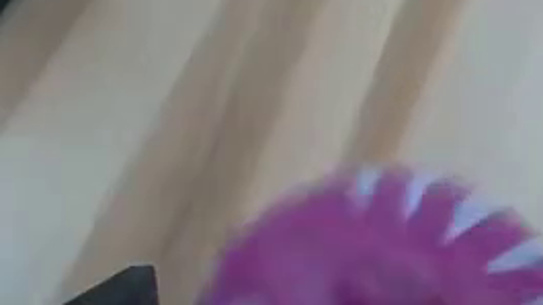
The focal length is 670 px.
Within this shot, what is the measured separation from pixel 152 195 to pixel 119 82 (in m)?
0.032

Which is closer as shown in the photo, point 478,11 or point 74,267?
point 74,267

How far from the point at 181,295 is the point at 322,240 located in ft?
0.160

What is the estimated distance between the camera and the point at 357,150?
140 millimetres

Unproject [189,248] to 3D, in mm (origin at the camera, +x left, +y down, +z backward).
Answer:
(16, 19, -134)

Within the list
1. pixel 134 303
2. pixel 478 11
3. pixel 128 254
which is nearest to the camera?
pixel 134 303

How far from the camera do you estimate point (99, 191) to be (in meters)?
0.144

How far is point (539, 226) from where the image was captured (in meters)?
0.126

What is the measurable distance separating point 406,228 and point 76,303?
0.149 feet

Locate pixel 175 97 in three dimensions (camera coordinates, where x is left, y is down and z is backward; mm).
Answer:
(22, -12, -154)

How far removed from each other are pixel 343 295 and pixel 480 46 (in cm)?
8.8

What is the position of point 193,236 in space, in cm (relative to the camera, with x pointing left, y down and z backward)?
(1.6, 1.7, -13.5)

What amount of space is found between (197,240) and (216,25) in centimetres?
5.7

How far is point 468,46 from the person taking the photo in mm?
150

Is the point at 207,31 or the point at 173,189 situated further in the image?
the point at 207,31

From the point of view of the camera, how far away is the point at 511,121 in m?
0.139

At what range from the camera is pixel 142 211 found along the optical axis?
0.458ft

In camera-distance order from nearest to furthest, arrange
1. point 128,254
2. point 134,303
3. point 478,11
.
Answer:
point 134,303
point 128,254
point 478,11

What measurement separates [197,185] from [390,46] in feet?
0.179

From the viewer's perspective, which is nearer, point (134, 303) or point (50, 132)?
point (134, 303)

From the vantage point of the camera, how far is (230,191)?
13.9 centimetres

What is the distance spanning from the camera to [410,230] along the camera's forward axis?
90mm

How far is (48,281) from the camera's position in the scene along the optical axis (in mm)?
134
